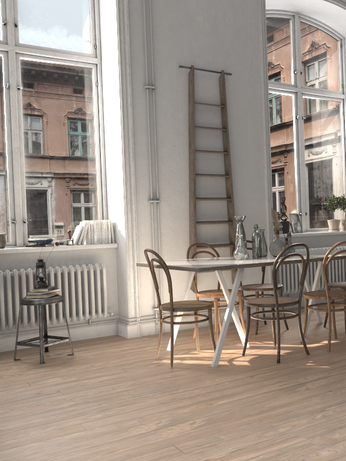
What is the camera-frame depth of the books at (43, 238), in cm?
514.6
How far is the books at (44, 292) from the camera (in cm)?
463.7
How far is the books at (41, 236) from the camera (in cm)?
517.3
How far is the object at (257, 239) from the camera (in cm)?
483.2
